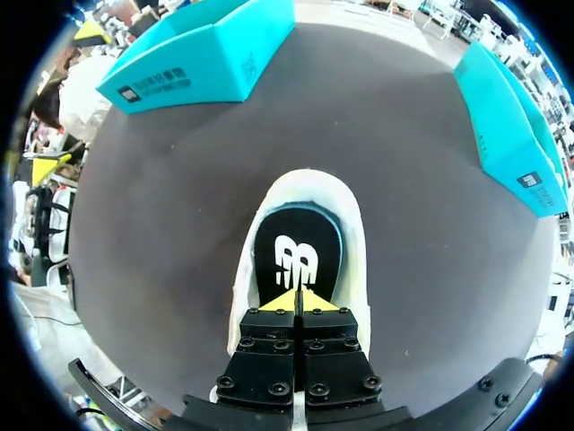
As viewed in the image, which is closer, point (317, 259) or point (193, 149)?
point (317, 259)

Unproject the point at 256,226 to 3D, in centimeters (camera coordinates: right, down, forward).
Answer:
(-2.7, 0.4, 11.9)

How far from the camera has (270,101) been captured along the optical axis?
0.233 metres

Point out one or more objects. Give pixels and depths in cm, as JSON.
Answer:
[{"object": "shoe", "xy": [354, 242], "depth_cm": 11.1}, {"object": "black insole", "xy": [291, 260], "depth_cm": 12.0}]

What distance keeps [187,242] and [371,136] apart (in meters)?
0.276

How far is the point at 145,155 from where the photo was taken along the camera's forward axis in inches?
9.31

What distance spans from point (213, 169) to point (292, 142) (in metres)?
0.109

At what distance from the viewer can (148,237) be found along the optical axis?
21.7 centimetres

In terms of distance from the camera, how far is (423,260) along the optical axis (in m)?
0.195

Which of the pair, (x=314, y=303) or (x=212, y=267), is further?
(x=212, y=267)

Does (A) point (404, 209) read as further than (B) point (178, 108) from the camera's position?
No

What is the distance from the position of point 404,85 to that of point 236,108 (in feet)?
0.938

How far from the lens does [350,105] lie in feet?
0.742

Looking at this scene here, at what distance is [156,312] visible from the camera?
0.202 m

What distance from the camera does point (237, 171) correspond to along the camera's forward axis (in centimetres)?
22.1

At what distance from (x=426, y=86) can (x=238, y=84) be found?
1.098ft

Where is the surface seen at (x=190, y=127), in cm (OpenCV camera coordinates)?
(-17.2, -14.7, 23.6)

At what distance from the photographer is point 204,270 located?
207 millimetres
